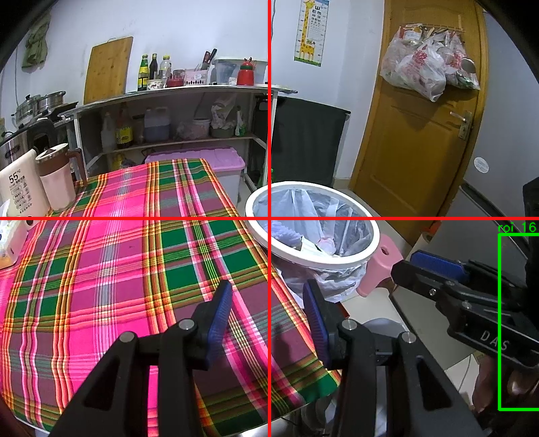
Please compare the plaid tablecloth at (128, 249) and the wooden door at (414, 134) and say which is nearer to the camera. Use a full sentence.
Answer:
Between the plaid tablecloth at (128, 249) and the wooden door at (414, 134), the one closer to the camera is the plaid tablecloth.
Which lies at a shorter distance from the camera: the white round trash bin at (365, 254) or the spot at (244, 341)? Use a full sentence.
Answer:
Looking at the white round trash bin at (365, 254) and the spot at (244, 341), what sits nearer the lens is the spot at (244, 341).
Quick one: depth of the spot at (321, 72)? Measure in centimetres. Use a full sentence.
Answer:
In camera coordinates, the spot at (321, 72) has a depth of 118.5 cm.
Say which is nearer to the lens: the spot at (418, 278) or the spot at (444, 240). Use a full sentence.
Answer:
Between the spot at (418, 278) and the spot at (444, 240), the lens is nearest to the spot at (418, 278).
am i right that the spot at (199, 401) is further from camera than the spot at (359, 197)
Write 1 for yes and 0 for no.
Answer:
0
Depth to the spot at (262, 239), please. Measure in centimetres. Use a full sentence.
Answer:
The camera depth at the spot at (262, 239) is 28.7 cm.
